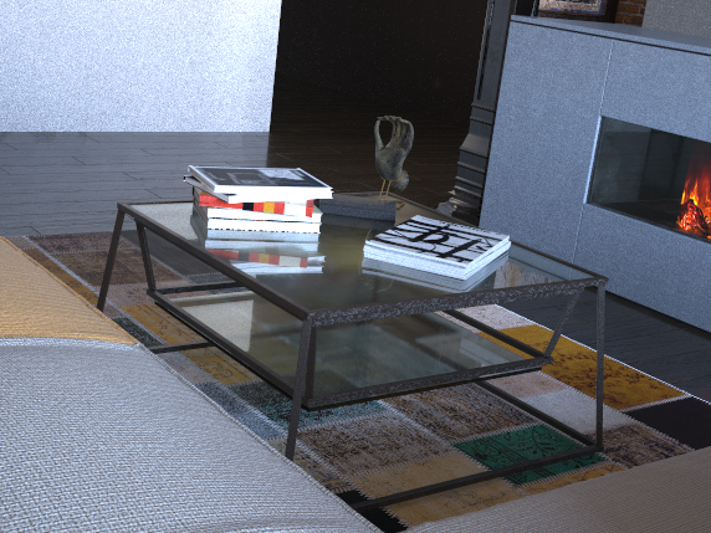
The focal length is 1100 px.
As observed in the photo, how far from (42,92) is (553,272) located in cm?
357

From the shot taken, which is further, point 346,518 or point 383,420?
point 383,420

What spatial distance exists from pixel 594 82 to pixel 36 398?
2.69m

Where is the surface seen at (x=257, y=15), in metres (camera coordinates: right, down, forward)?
(-0.51, -1.31, 5.77)

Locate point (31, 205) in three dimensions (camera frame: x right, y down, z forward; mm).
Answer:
(-1152, -216, 3927)

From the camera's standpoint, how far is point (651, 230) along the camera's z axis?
11.5 ft

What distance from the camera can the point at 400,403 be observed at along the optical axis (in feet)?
8.39

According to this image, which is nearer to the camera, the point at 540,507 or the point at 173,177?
the point at 540,507

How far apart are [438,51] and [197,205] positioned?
491 centimetres

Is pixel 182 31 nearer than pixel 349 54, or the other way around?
pixel 182 31

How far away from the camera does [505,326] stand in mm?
3200

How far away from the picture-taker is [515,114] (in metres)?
3.96

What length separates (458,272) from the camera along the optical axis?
2169mm

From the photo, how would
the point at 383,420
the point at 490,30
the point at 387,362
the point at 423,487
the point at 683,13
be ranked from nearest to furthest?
the point at 423,487, the point at 387,362, the point at 383,420, the point at 490,30, the point at 683,13

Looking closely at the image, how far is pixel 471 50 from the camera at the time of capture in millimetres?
6876

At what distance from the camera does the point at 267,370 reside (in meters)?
2.09

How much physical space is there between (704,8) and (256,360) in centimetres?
465

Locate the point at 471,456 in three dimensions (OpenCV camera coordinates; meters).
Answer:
(0.25, 0.40, 2.32)

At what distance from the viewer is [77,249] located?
11.3 feet

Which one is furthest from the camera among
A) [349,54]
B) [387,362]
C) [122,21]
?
[349,54]

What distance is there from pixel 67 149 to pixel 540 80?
2.21 m

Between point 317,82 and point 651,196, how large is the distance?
16.4 ft

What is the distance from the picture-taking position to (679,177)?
343cm
